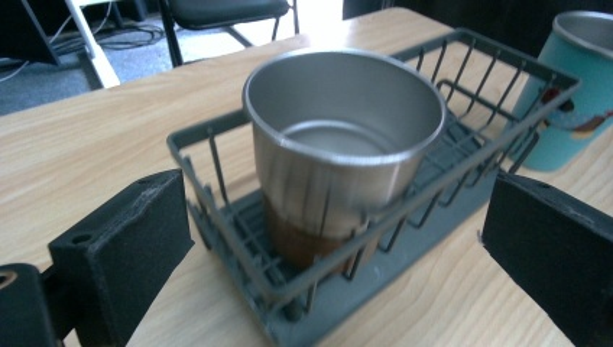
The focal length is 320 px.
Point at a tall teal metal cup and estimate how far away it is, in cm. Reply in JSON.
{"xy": [577, 48], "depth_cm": 21.4}
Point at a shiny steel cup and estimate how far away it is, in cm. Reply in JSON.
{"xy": [346, 110], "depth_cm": 16.8}
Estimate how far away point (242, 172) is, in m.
0.270
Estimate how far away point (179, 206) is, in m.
0.083
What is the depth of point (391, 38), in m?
0.463
